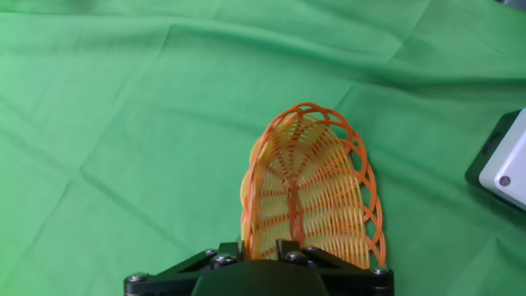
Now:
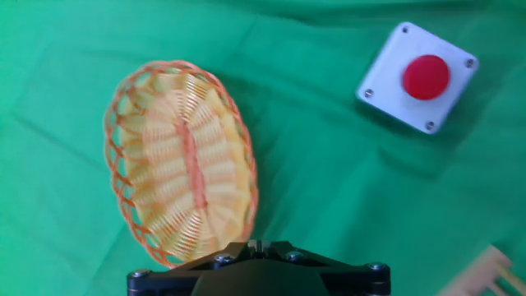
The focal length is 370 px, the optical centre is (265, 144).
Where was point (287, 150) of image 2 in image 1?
[386, 234]
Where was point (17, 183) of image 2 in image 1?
[81, 249]
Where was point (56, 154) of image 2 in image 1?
[127, 220]
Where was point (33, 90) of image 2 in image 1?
[113, 150]
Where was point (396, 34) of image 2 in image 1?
out of view
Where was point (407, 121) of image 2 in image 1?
out of view
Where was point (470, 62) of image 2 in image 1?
out of view
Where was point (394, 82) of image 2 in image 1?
out of view
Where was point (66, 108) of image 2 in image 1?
[145, 172]
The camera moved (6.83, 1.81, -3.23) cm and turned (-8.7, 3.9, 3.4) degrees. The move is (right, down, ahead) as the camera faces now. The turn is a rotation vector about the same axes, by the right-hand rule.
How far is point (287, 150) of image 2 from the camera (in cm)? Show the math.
Same point in image 1: (386, 234)
Lens distortion: small
With the camera's turn undone = (386, 234) rotated by (8.7, -3.9, -3.4) degrees = (359, 169)
Disparity in x = 359 − 287 = 72 px
Pixels from centre = 359 − 265 = 94 px
Depth = (focal length × move right − pixels from centre × move ahead) ÷ disparity = (370 × 6.83 − 94 × (-3.23)) ÷ 72 = (2527.1 − (-303.62)) ÷ 72 = 2830.72 ÷ 72 = 39.3 cm
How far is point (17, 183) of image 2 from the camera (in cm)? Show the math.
Same point in image 1: (81, 249)
Lens distortion: small
With the camera's turn undone = (81, 249) rotated by (8.7, -3.9, -3.4) degrees = (60, 204)
Disparity in x = 60 − 17 = 43 px
Pixels from centre = 60 − 265 = -205 px
Depth = (focal length × move right − pixels from centre × move ahead) ÷ disparity = (370 × 6.83 − (-205) × (-3.23)) ÷ 43 = (2527.1 − 662.15) ÷ 43 = 1864.95 ÷ 43 = 43.4 cm
